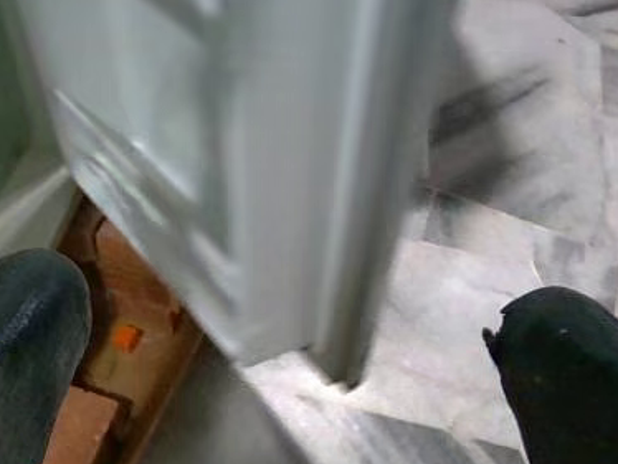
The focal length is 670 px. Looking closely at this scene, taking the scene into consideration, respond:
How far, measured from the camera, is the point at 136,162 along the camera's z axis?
20.16 inches

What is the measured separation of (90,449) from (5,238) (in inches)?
10.62

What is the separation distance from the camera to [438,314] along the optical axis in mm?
994

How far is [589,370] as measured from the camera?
84 mm

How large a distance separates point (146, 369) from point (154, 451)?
0.366 feet

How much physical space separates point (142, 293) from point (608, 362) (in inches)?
32.42

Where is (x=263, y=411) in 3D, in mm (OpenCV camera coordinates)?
(-62, 242, 877)

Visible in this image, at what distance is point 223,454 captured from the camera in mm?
836

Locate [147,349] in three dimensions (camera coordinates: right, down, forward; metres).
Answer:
(-0.224, 0.163, 0.894)

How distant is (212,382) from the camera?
893 millimetres

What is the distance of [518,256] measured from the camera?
1078 millimetres

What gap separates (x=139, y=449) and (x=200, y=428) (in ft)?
0.388

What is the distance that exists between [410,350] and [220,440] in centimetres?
29.6

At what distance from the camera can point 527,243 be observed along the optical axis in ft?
3.601

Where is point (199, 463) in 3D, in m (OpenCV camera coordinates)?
(-0.141, 0.297, 0.824)

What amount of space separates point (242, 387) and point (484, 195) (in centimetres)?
53.6

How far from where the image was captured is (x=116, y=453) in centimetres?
79.6

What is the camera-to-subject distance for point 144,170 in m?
0.504
